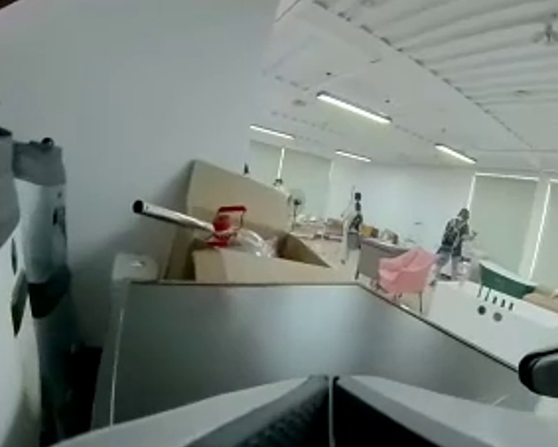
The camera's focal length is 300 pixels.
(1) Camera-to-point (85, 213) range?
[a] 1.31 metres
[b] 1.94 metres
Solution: a
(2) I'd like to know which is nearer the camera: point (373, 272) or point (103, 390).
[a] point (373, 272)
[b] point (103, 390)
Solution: b
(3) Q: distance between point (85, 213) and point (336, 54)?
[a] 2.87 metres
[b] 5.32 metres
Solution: a
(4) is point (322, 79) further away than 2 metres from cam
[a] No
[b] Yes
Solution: b
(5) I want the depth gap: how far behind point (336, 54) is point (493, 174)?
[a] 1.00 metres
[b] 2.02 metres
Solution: b
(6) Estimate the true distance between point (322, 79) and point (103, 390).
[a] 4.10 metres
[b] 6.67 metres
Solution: a
